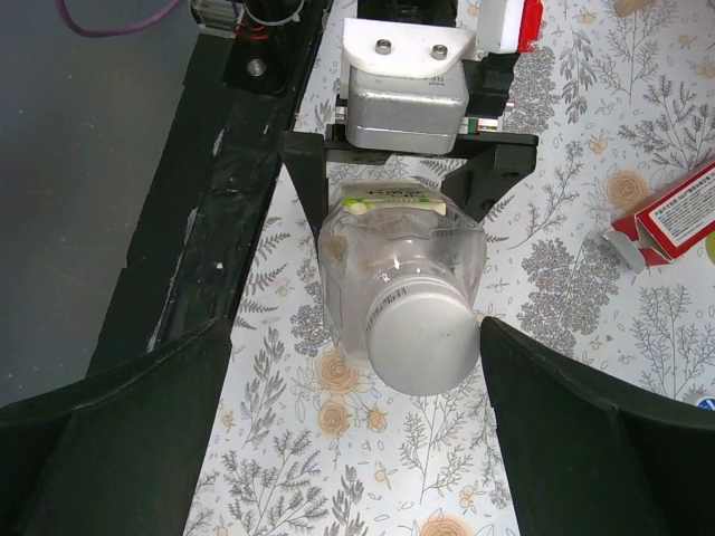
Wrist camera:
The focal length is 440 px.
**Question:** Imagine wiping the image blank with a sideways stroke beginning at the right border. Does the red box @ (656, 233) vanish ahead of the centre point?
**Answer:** yes

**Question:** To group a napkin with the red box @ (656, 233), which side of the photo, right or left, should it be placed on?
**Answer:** right

